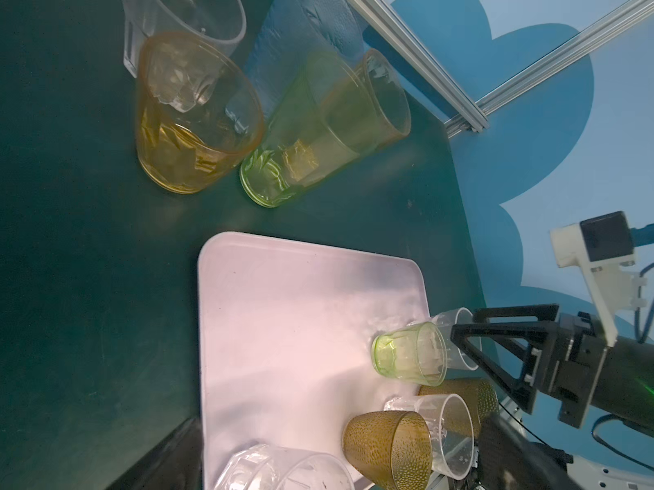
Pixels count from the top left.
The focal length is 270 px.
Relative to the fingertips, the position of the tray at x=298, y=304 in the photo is higher.
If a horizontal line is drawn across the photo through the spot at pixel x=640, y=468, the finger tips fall above it.
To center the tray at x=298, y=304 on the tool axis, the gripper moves 4.4 cm left and 8.6 cm down.
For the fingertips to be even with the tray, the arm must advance 19.9 cm.
